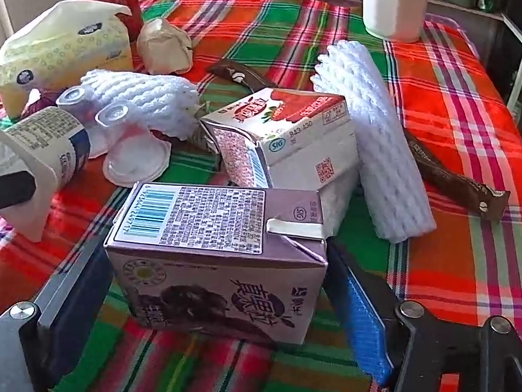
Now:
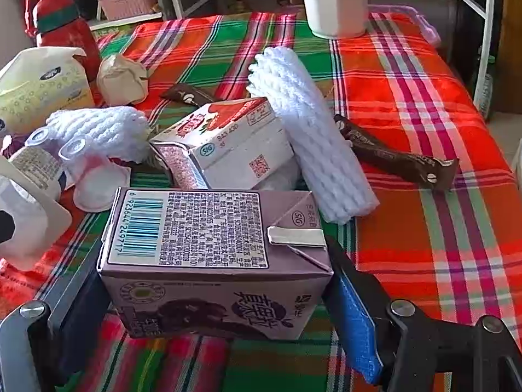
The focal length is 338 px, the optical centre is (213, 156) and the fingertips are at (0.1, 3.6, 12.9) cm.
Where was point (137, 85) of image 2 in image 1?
[183, 54]
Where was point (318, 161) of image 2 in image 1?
[385, 173]
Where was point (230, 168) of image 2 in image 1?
[296, 167]
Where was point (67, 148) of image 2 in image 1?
[106, 113]
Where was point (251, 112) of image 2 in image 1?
[327, 110]
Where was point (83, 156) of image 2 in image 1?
[122, 124]
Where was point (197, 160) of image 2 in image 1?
[264, 155]
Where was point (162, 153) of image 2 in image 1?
[215, 135]
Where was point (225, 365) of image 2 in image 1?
[264, 379]
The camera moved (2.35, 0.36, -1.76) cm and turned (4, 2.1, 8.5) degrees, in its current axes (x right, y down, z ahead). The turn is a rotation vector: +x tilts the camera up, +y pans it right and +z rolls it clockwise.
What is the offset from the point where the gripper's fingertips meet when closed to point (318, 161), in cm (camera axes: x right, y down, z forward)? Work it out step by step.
Same point in image 1: (385, 173)
Lens distortion: too large to triangulate
Depth ≈ 16.2 cm
Right of the camera ≈ 5.2 cm
Down from the camera ≈ 0.2 cm
Offset = (right, down, depth) - fingertips = (5.2, 0.2, 16.2) - (0.1, 3.6, 12.9) = (5.1, -3.4, 3.3) cm
Would the fingertips close on that exact spot? no
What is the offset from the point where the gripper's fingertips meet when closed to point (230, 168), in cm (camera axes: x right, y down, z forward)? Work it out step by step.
Same point in image 1: (296, 167)
Lens distortion: small
Corrected for the turn = (296, 167) rotated by (-4, -2.1, -8.5) degrees = (286, 179)
Parallax in x = 286 - 230 = 56 px
Pixels from centre = 286 - 213 = 73 px
Depth = (focal length × move right - pixels from centre × move ahead) / parallax = (338 × 2.35 - 73 × (-1.76)) / 56 = (794.3 - (-128.48)) / 56 = 922.78 / 56 = 16.5 cm
Right of the camera = (x - centre x) × depth / focal length = (230 - 213) × 16.5 / 338 = 0.8 cm
Down from the camera = (y - centre y) × depth / focal length = (168 - 156) × 16.5 / 338 = 0.6 cm
Offset = (right, down, depth) - fingertips = (0.8, 0.6, 16.5) - (0.1, 3.6, 12.9) = (0.7, -3.0, 3.6) cm
Would the fingertips close on that exact spot? no
